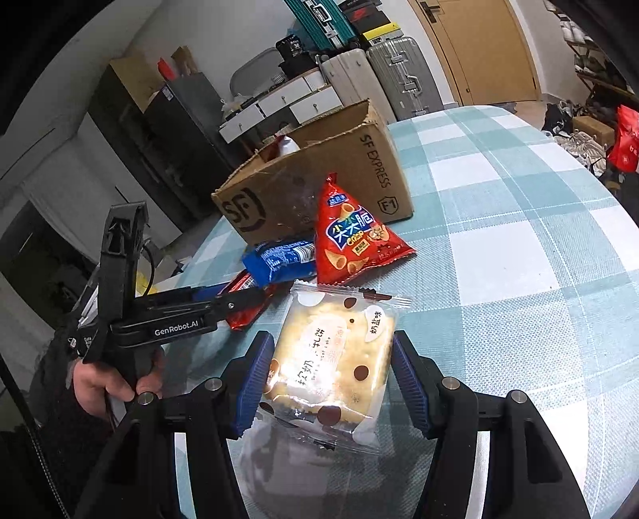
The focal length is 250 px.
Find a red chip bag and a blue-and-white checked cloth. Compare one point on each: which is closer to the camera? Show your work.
Red chip bag: pixel (351, 244), depth ~ 18.0 cm
Blue-and-white checked cloth: pixel (520, 280), depth ~ 13.1 cm
Depths: 13.1 < 18.0
Closer: blue-and-white checked cloth
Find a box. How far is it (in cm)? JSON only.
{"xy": [269, 199], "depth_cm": 22.8}
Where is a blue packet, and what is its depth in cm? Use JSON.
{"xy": [284, 260], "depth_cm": 19.9}
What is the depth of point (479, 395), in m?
0.068
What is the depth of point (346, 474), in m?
0.105
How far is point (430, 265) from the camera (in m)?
0.179
